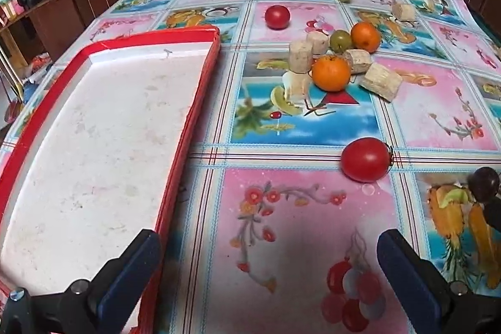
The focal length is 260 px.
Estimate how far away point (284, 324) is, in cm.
12.3
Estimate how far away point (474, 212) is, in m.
0.153
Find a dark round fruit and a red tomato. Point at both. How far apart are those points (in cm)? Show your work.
Dark round fruit: pixel (484, 182), depth ≈ 14.7 cm
Red tomato: pixel (365, 159), depth ≈ 15.7 cm
Offset in the image plane ≈ 10.6 cm
Depth offset = 15.7 - 14.7 = 1.0 cm
Total distance = √(offset in the image plane² + depth offset²) = √(10.6² + 1.0²) = 10.6 cm
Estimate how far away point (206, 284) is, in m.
0.137
